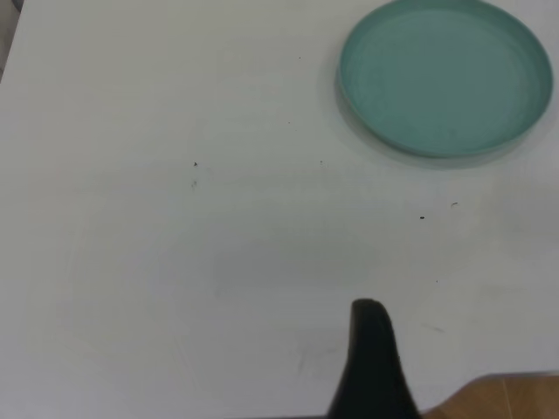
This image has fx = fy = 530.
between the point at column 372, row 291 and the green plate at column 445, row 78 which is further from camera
green plate at column 445, row 78
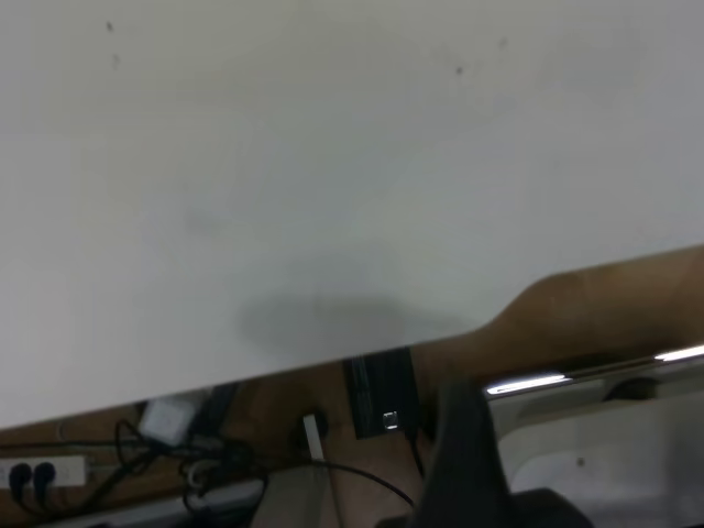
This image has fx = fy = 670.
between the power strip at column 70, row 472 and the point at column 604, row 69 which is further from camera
power strip at column 70, row 472
